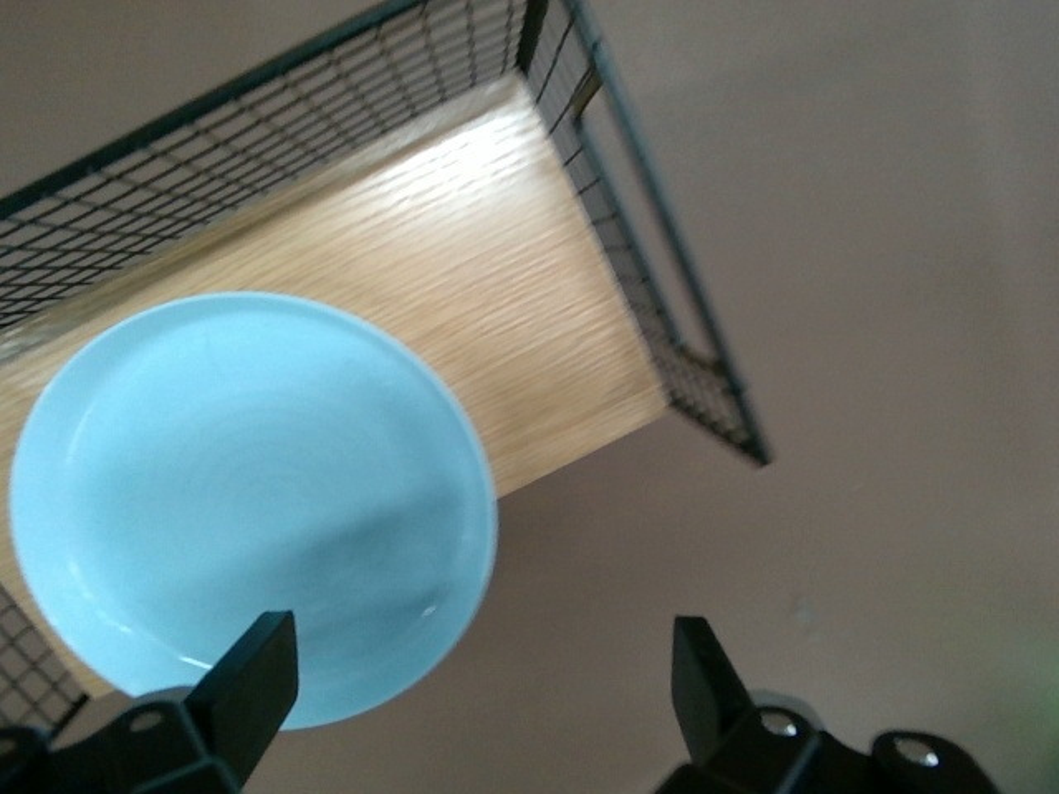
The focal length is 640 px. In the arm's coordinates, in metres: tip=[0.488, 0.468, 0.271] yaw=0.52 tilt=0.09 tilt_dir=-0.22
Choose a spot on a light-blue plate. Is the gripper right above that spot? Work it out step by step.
Light-blue plate: at (244, 454)
Spot straight below the gripper: (488, 525)
Gap right in the picture ≈ -0.091 m
Gap up in the picture ≈ 0.026 m
Picture right, in the arm's axes = (cos(yaw), sin(yaw)) = (cos(0.52), sin(0.52)) = (0.868, 0.497)
Picture up, in the arm's axes = (-sin(yaw), cos(yaw)) = (-0.497, 0.868)
Move = gap right · picture right + gap up · picture up = -0.091 · (0.868, 0.497) + 0.026 · (-0.497, 0.868) = (-0.092, -0.023) m
Goal = tip + move = (0.488, 0.468) + (-0.092, -0.023) = (0.396, 0.445) m
Length of the move = √((-0.092)² + (-0.023)²) = 0.095 m
Lined up (within 0.02 m)? 0.095 ≥ 0.02, so no
